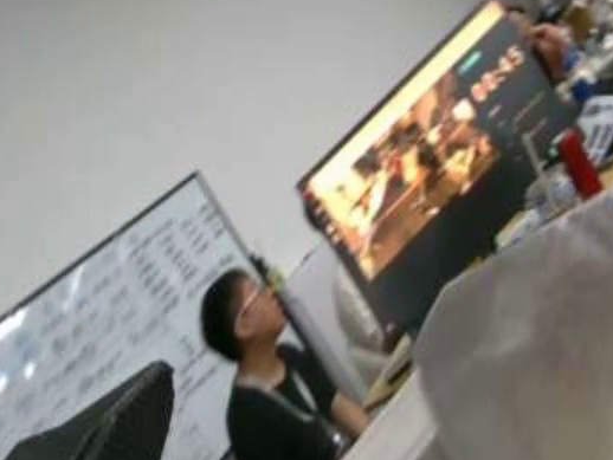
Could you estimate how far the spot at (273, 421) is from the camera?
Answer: 173.1 cm
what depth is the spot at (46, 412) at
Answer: 216.7 cm
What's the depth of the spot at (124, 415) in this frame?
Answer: 9.9 cm
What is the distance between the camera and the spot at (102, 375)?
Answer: 231.5 cm
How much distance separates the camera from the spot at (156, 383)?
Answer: 11.2 cm
